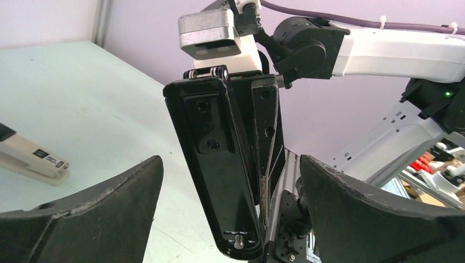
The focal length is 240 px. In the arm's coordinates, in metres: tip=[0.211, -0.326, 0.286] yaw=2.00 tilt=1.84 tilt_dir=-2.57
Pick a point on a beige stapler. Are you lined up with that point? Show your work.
Beige stapler: at (33, 159)
Going straight down, the gripper lands at: (231, 160)
Error right in the image ≈ -0.211 m
Error up in the image ≈ 0.149 m
Image right, in the arm's axes = (cos(yaw), sin(yaw)) = (cos(2.00), sin(2.00)) = (-0.416, 0.909)
Image up, in the arm's axes = (-sin(yaw), cos(yaw)) = (-0.909, -0.416)
Move = error right × image right + error up × image up = -0.211 × (-0.416, 0.909) + 0.149 × (-0.909, -0.416) = (-0.048, -0.254) m
New position = tip + move = (0.211, -0.326) + (-0.048, -0.254) = (0.163, -0.580) m
Length of the move = √((-0.048)² + (-0.254)²) = 0.258 m
Lined up (within 0.02 m)? 0.258 ≥ 0.02, so no
